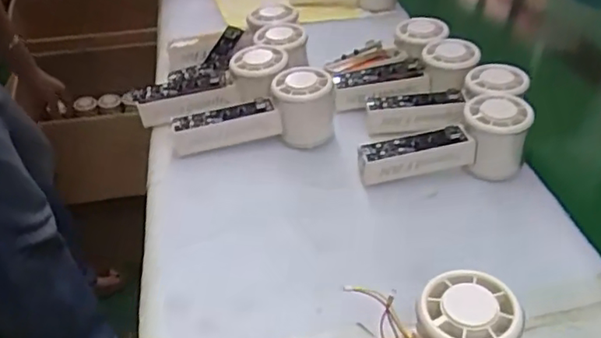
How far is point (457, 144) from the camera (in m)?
0.497
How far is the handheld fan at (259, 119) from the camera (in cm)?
54.8
